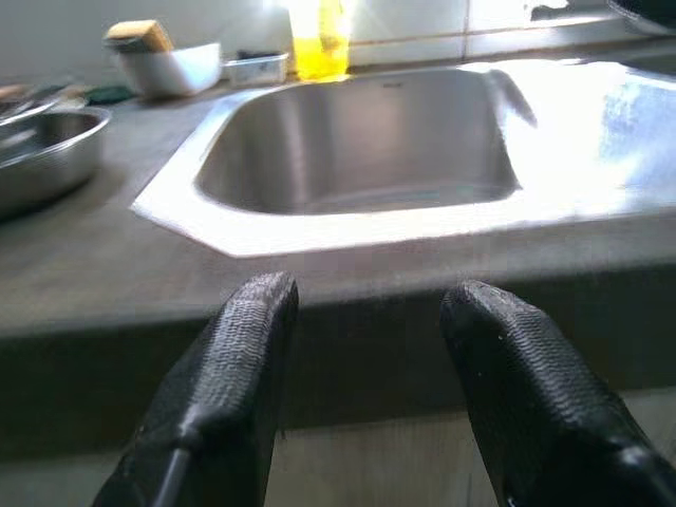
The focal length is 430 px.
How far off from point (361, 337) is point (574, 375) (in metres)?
0.101

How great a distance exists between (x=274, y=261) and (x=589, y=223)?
0.128 metres

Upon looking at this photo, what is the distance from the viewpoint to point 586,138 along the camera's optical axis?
515 mm

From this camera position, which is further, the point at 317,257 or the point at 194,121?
the point at 194,121

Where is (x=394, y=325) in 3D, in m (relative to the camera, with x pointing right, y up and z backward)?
(0.020, -0.026, -0.155)

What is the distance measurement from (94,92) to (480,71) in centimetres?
51.6

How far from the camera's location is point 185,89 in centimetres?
52.7

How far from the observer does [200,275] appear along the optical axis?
0.169 m

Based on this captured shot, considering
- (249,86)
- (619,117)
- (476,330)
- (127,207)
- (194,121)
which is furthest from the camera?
(249,86)

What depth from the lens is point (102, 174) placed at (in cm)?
29.6

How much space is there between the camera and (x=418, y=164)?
2.092 feet

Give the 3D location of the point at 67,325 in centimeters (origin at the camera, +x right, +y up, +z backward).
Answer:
(-9.6, -2.5, -15.1)

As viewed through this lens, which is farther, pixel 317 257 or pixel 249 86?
pixel 249 86

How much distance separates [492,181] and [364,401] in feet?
1.718

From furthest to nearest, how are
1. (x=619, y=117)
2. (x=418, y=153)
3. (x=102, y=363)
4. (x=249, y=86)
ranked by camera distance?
(x=418, y=153), (x=249, y=86), (x=619, y=117), (x=102, y=363)

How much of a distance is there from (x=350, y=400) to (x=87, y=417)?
0.352 ft

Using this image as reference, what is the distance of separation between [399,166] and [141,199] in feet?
1.474

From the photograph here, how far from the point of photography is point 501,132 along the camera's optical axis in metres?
0.595

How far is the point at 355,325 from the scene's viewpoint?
0.154 meters

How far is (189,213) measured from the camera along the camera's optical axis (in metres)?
0.223

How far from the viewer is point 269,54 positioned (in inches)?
23.46

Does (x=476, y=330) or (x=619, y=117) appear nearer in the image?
(x=476, y=330)

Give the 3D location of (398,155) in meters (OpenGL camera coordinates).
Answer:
(0.087, 0.143, -0.630)
